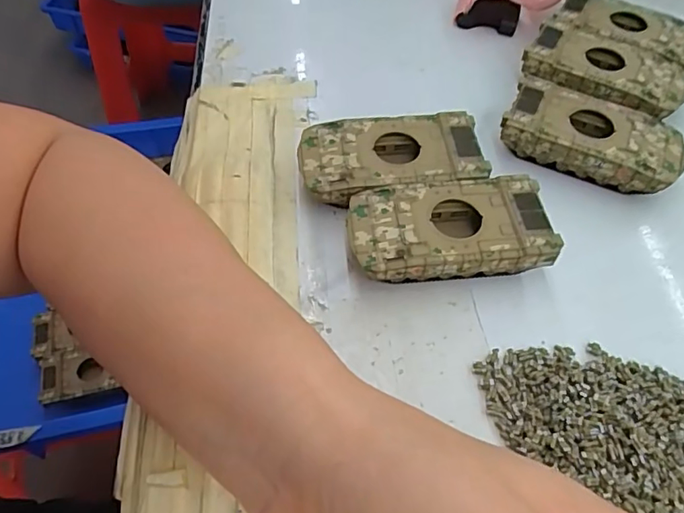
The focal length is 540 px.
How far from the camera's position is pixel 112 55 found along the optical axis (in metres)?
1.441

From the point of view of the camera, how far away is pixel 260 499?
0.143 meters

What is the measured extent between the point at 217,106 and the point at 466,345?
0.692 feet

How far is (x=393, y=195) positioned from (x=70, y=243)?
14.8cm

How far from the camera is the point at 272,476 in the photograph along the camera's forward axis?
13.7 centimetres

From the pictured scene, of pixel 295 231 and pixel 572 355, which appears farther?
pixel 295 231

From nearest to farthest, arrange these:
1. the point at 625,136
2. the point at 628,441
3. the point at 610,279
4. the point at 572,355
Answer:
the point at 628,441 < the point at 572,355 < the point at 610,279 < the point at 625,136

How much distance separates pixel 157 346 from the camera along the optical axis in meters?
0.169

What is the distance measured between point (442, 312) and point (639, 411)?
0.093m

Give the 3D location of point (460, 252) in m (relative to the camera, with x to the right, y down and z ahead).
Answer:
(0.055, -0.002, 0.251)

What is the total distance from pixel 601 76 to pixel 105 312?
12.20 inches

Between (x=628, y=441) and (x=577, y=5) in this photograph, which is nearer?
(x=628, y=441)

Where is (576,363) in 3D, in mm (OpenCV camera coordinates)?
(106, 48, 242)

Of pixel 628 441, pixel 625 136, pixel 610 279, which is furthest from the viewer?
pixel 625 136

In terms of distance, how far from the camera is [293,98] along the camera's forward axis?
1.140 ft

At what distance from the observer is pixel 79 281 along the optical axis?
8.03 inches

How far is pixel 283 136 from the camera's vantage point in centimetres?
32.4

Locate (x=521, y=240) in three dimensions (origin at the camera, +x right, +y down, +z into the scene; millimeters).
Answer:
(85, -8, 255)

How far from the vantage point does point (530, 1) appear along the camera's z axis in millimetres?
375

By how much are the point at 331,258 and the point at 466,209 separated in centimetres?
7.4

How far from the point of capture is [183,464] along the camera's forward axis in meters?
0.208

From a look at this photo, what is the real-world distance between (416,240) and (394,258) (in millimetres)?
15

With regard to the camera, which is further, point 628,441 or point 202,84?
point 202,84
